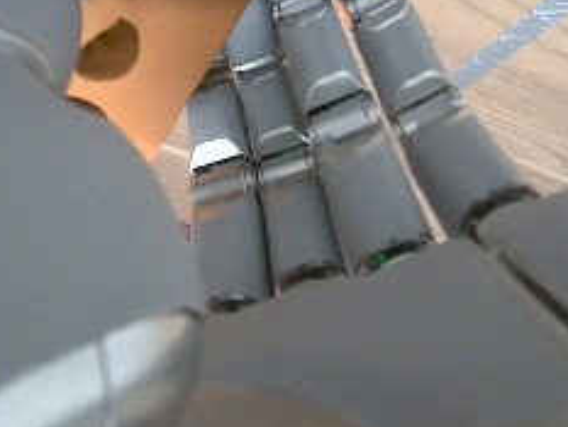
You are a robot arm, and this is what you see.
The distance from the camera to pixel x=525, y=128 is 0.417 meters.
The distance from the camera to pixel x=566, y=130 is 0.415 meters.
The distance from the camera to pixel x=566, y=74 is 0.361 meters.
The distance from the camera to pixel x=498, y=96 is 0.389 meters.
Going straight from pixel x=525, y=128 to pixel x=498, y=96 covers 0.044 meters.
